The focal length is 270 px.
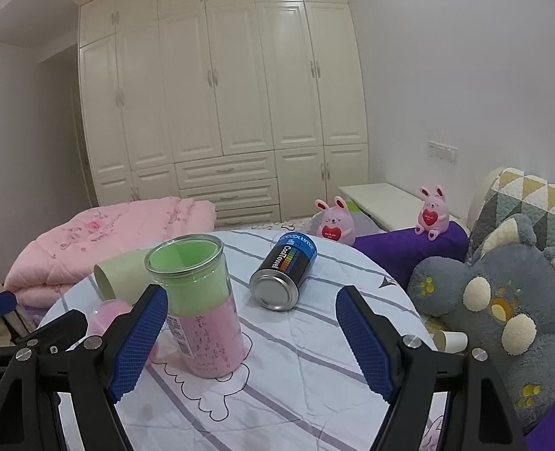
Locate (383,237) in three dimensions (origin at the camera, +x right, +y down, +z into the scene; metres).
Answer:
(0.327, 0.038, 0.773)

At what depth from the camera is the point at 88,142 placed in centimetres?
176.3

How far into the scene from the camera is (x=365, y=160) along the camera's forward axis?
2090 millimetres

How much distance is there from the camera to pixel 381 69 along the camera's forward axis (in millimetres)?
1518

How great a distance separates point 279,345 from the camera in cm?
26.7

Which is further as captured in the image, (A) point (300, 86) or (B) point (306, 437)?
(A) point (300, 86)

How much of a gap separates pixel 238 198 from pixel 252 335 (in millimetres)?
1857

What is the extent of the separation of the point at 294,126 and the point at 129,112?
4.351 ft

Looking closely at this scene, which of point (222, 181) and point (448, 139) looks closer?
point (448, 139)

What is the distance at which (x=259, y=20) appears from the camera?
63.19 inches

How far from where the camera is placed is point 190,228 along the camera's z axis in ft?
4.07

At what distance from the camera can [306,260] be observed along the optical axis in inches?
13.92

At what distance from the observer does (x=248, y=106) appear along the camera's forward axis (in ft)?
6.07

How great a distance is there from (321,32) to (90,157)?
7.221 ft

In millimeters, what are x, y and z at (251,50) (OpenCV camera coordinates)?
(-164, -1329, 1691)

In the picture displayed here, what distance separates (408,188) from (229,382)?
1.63 metres

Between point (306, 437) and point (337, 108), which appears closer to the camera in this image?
point (306, 437)

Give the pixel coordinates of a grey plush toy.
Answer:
(509, 313)
